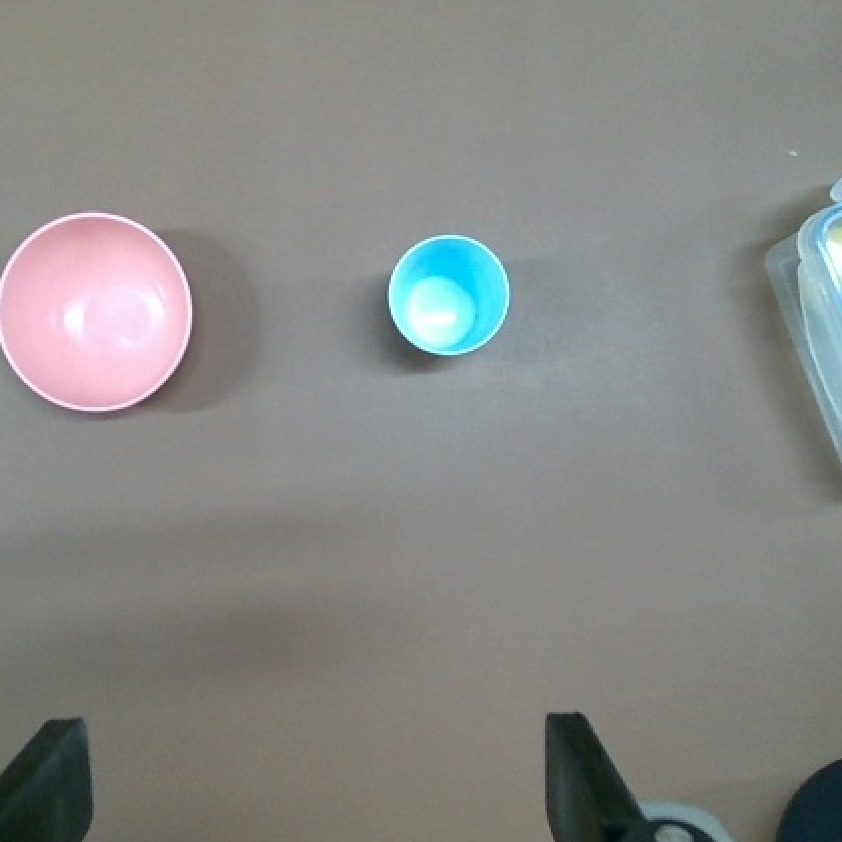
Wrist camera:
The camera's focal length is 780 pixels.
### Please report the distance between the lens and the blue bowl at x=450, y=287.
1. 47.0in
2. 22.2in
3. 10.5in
2

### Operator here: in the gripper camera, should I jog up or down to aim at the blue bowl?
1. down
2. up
2

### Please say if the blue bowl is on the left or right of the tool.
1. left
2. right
2

